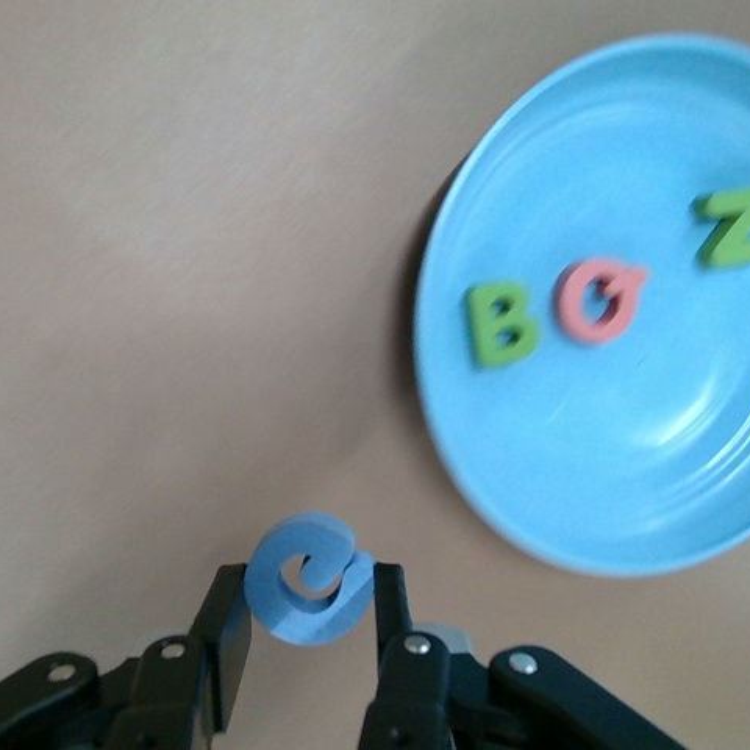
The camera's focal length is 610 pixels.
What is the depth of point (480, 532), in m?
0.248
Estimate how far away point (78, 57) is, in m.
0.192
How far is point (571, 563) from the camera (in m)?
0.228
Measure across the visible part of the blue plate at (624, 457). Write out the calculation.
Physical size ≈ 19.4 cm
Opposite edges: (629, 41), (629, 574)
Size in the image = 574 − 41 = 533 px
